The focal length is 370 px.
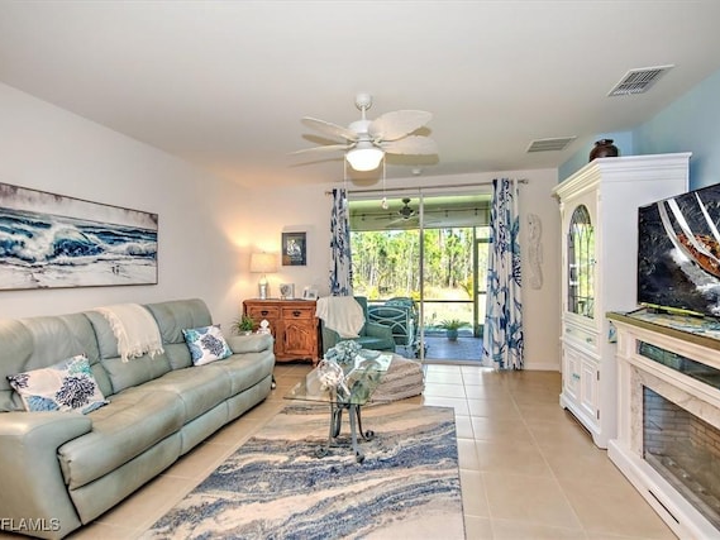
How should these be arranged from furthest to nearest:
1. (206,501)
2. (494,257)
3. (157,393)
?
(494,257)
(157,393)
(206,501)

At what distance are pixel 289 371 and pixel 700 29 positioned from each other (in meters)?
4.96

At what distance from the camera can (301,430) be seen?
3.18 m

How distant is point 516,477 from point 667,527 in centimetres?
78

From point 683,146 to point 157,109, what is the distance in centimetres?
407

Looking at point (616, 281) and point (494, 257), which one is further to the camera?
point (494, 257)

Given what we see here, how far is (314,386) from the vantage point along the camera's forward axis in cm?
299

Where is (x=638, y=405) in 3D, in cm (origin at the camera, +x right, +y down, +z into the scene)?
(186, 90, 239)

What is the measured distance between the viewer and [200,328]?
3833 mm

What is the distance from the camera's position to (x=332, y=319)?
16.2 feet

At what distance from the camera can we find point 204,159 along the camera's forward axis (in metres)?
4.41

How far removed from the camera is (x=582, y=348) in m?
3.12

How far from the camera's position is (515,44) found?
2.08 metres

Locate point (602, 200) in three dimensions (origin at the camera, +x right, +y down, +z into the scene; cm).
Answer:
(185, -53, 274)

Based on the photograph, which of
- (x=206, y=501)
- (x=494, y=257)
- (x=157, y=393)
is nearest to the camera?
(x=206, y=501)

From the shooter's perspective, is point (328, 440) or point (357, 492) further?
point (328, 440)

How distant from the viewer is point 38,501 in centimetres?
186

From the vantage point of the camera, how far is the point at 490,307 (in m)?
4.96

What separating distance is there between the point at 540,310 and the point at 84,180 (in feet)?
17.2

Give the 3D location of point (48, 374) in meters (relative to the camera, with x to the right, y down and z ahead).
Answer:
(-1.90, 0.64, 2.37)

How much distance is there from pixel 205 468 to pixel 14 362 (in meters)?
1.32

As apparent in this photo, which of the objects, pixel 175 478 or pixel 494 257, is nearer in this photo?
pixel 175 478

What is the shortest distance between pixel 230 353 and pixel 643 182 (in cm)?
387
